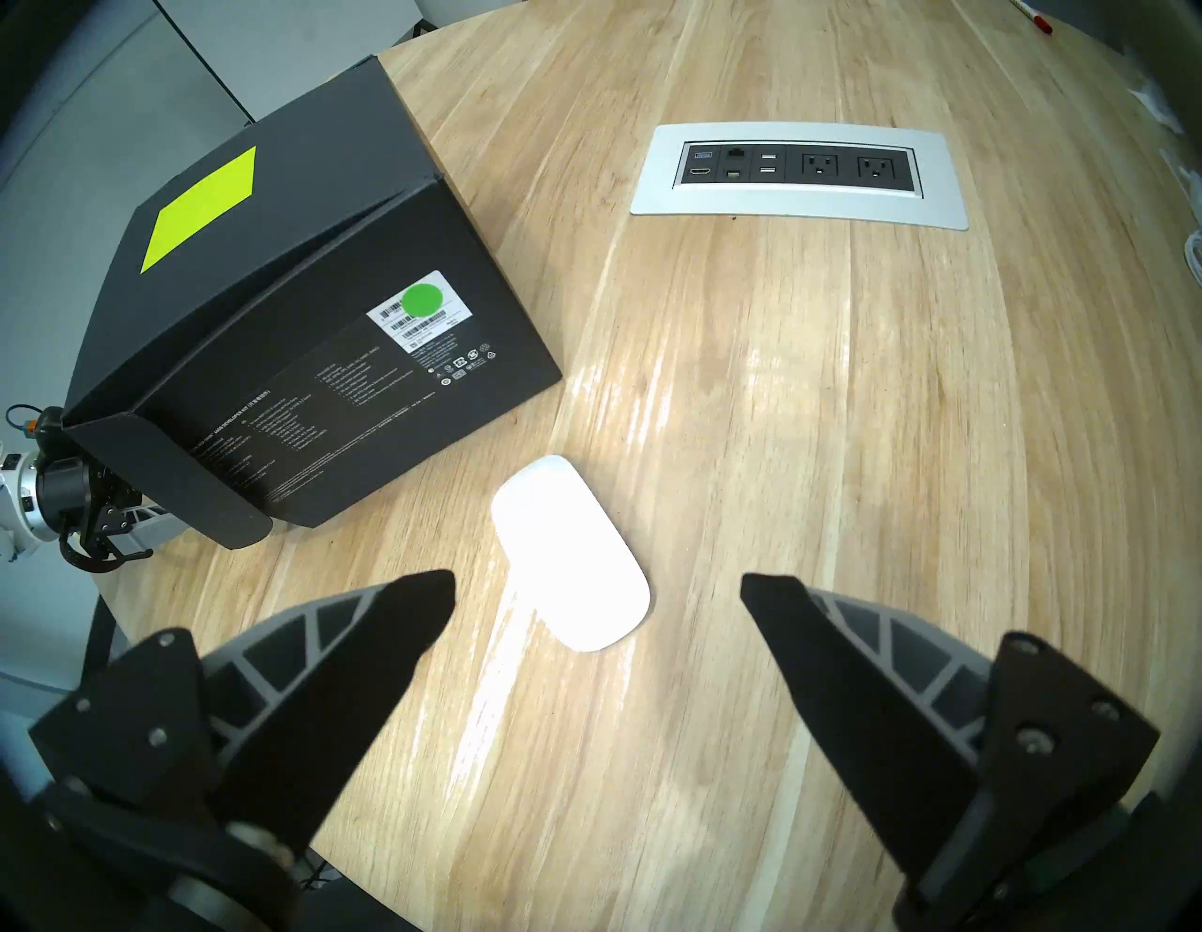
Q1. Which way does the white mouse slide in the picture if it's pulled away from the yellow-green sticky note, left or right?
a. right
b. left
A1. a

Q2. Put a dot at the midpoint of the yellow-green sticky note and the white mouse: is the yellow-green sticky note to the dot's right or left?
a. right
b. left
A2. b

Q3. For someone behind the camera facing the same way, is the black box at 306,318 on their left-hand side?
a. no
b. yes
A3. b

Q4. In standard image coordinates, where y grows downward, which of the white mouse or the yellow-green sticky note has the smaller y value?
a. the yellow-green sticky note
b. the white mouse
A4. a

